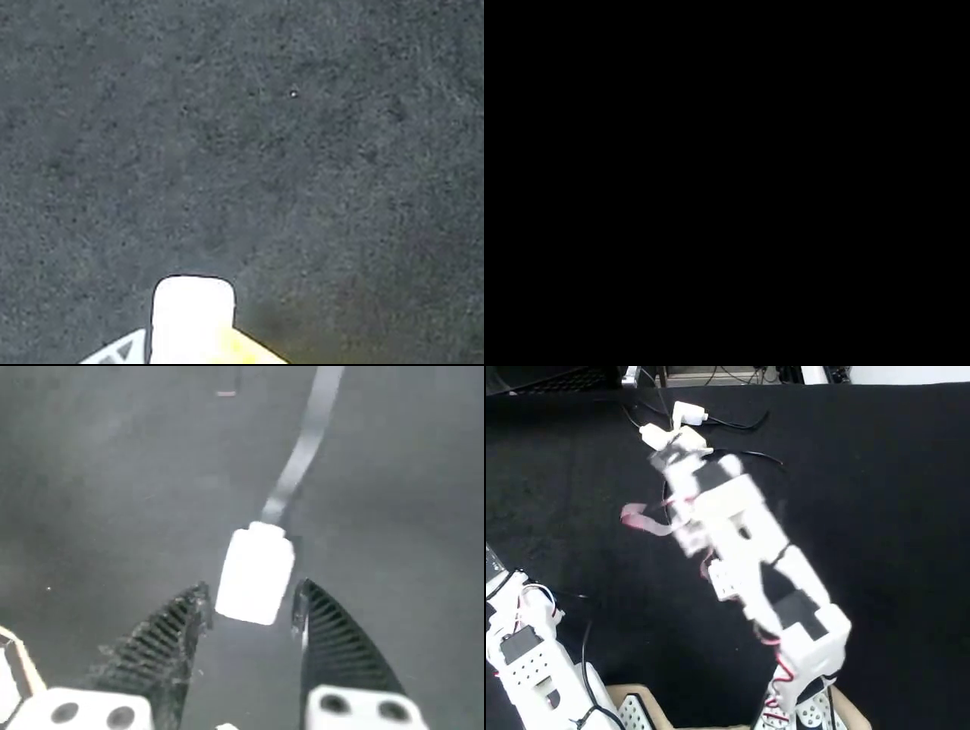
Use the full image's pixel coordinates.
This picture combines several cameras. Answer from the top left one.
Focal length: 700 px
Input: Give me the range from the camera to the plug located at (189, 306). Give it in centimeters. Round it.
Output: 13
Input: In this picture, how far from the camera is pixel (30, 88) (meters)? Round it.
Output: 0.18
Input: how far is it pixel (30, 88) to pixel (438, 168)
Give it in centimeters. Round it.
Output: 11
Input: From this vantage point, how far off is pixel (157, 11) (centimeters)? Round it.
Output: 19
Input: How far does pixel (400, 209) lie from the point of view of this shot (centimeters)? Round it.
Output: 18
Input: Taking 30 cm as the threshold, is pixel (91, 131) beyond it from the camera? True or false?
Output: false
